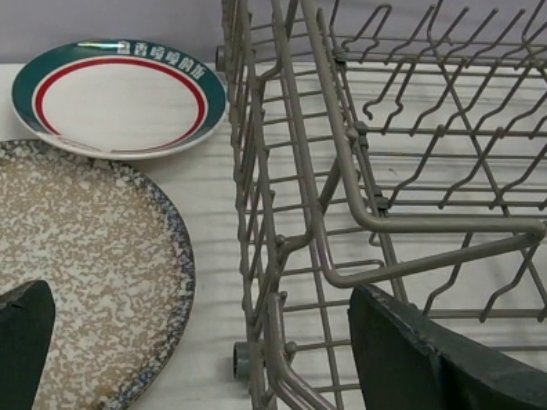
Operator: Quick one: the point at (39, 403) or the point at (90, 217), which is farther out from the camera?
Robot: the point at (90, 217)
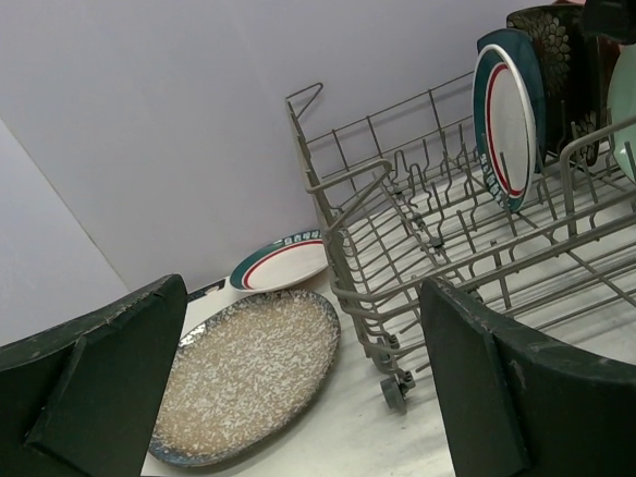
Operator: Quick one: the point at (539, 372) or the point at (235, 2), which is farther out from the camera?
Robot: the point at (235, 2)
